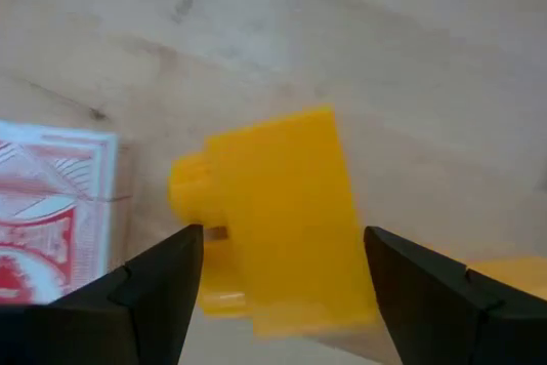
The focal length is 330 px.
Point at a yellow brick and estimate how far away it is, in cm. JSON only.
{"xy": [279, 212], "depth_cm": 9.9}
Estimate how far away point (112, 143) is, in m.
0.11
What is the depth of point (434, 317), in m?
0.07
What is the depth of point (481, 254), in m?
0.14
